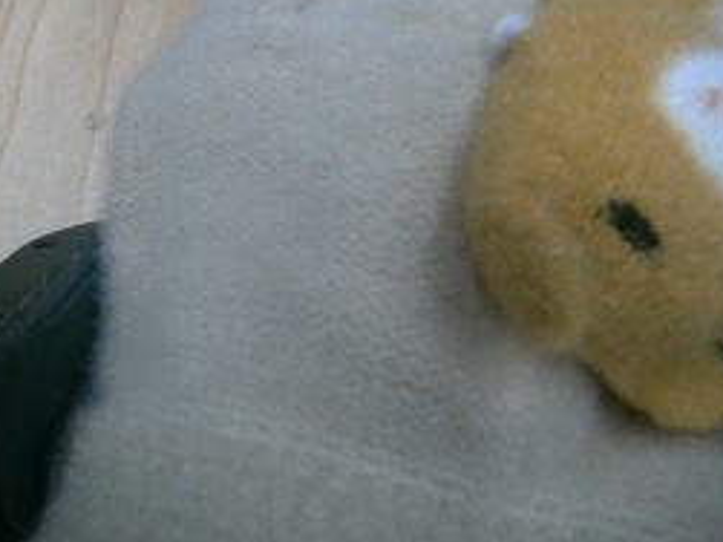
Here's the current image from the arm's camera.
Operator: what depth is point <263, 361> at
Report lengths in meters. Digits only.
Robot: 0.064
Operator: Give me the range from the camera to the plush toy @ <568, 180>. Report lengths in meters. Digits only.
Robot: 0.060
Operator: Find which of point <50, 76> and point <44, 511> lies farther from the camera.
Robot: point <50, 76>
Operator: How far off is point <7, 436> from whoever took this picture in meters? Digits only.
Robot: 0.063
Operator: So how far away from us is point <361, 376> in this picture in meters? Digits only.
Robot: 0.061
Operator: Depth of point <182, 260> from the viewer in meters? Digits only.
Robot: 0.072
